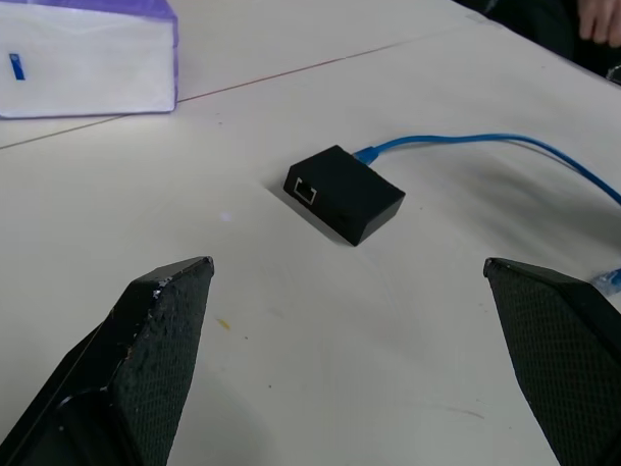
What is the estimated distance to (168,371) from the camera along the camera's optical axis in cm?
7.3

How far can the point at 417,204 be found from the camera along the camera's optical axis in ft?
0.822

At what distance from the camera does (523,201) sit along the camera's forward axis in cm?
28.5

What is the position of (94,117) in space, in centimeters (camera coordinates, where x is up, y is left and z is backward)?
(6.5, 12.2, -22.7)

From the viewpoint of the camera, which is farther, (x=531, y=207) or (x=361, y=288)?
(x=531, y=207)

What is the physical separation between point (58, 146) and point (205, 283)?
163 mm

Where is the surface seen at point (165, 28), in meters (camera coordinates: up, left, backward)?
(0.107, 0.076, -0.210)

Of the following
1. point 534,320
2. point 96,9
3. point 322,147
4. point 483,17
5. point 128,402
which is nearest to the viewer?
point 128,402

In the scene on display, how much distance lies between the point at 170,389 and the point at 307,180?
153mm

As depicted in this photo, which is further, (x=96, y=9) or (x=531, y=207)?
(x=531, y=207)

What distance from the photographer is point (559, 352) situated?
0.235 feet

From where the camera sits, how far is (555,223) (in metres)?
0.276

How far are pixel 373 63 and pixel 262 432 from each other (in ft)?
1.164

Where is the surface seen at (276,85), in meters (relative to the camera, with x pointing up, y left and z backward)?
(0.112, 0.026, -0.306)

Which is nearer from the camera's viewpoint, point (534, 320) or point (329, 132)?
point (534, 320)

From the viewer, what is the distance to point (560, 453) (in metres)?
0.071

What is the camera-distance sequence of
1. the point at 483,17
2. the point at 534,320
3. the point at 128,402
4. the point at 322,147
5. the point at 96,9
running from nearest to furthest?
the point at 128,402 → the point at 534,320 → the point at 96,9 → the point at 322,147 → the point at 483,17

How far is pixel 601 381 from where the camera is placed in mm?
62

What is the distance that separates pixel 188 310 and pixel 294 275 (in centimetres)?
10.5

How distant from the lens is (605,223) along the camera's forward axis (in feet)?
0.963

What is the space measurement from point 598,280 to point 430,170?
123mm

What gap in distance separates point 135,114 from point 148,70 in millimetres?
31

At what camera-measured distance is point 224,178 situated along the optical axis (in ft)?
0.728
